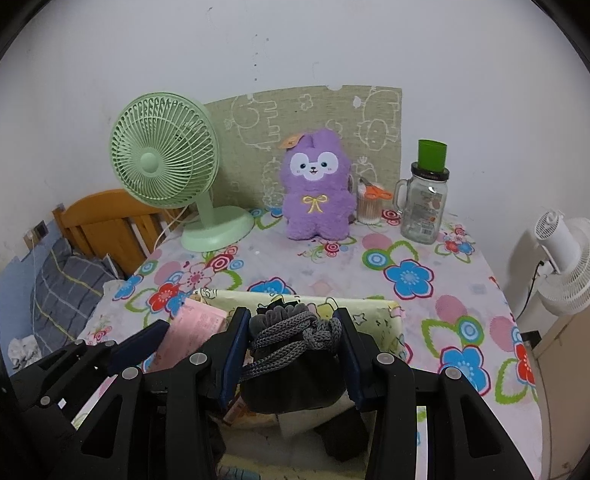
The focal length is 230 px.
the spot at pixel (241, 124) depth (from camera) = 476 mm.
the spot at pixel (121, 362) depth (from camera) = 95 mm.
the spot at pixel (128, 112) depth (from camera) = 261 mm.
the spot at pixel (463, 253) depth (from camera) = 360 mm.
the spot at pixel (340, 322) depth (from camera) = 101 mm.
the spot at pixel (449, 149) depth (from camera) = 414 mm.
